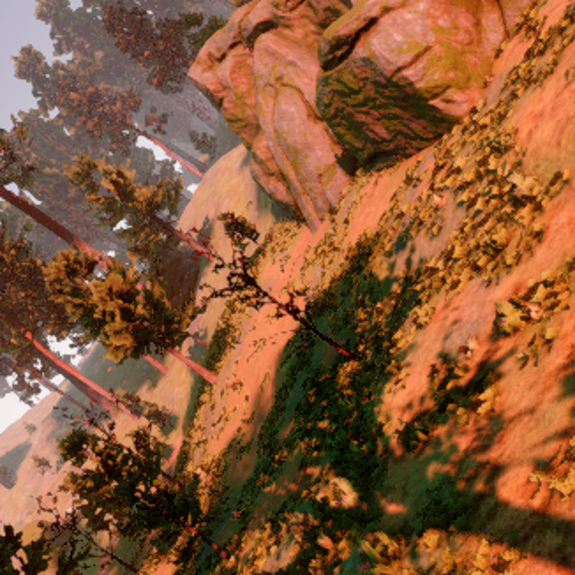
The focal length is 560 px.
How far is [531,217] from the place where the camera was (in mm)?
11867

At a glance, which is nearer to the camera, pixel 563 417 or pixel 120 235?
pixel 563 417

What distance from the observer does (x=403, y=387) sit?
12319 mm

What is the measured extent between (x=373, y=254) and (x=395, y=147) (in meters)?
5.54

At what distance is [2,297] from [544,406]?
58486 mm

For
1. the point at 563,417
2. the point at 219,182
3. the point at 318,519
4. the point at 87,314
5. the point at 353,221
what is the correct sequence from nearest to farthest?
the point at 563,417 → the point at 318,519 → the point at 353,221 → the point at 87,314 → the point at 219,182

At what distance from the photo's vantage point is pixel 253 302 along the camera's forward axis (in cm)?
3209

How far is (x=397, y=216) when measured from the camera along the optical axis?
1782 centimetres

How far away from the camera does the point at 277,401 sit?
67.5 ft

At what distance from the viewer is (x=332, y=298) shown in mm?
19634

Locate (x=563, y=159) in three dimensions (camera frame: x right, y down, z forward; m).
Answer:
(5.06, -2.45, 11.65)

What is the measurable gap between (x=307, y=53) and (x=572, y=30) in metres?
17.6

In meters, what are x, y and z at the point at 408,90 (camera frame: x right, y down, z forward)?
(3.63, -6.23, 18.51)

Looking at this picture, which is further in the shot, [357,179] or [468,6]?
[357,179]

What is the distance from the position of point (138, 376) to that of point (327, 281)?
4880 cm

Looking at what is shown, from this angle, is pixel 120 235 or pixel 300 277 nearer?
pixel 300 277

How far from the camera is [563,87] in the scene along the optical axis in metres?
12.6

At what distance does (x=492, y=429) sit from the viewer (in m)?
8.86

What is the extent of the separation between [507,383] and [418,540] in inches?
107

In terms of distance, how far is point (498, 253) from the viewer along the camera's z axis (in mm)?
12434

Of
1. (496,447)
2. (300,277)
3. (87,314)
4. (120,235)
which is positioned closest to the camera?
(496,447)

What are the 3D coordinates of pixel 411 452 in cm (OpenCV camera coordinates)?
(206, 287, 1054)

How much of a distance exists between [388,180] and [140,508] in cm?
1443
